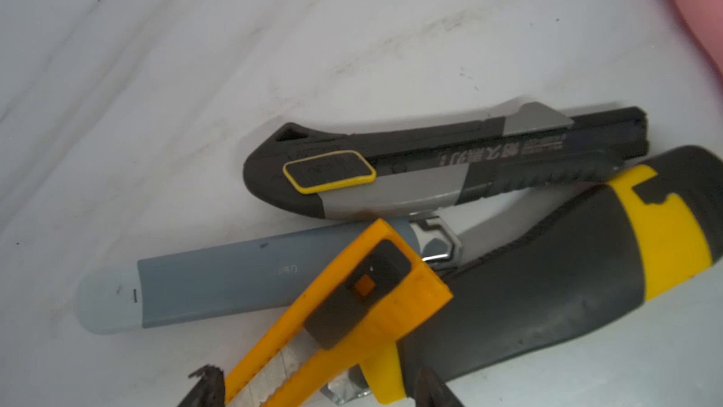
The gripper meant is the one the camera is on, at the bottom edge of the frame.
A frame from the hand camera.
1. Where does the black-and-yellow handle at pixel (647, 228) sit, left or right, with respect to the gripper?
From what I can see, right.
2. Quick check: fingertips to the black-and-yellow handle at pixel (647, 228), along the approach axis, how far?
0.029 m in the pointing direction.
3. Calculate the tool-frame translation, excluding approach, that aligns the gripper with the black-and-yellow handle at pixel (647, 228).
You'd move 0.112 m right and 0.036 m up.
